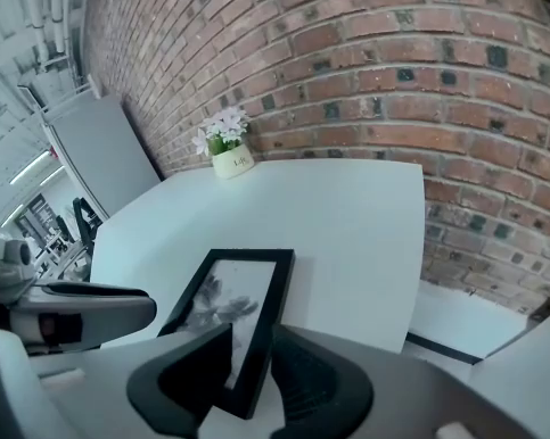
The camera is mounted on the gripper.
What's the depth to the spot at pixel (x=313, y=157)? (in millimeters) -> roughly 479 millimeters
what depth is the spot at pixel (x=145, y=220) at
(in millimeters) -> roughly 444 millimeters
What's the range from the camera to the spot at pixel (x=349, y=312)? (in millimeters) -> roughly 120 millimeters
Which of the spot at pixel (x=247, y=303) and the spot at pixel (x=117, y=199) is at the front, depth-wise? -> the spot at pixel (x=247, y=303)
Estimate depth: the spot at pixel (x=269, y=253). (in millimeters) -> roughly 182 millimeters
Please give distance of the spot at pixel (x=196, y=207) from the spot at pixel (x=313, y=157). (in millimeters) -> roughly 343 millimeters
